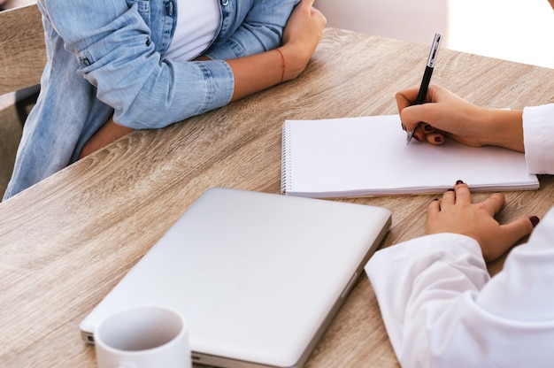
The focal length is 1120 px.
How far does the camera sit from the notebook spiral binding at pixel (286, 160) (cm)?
125.8

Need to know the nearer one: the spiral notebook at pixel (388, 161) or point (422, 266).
point (422, 266)

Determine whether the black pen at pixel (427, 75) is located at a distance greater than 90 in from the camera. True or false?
False.

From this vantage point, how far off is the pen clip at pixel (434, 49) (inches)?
51.6

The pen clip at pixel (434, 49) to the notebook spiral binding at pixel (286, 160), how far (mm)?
225

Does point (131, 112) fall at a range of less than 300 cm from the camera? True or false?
True.

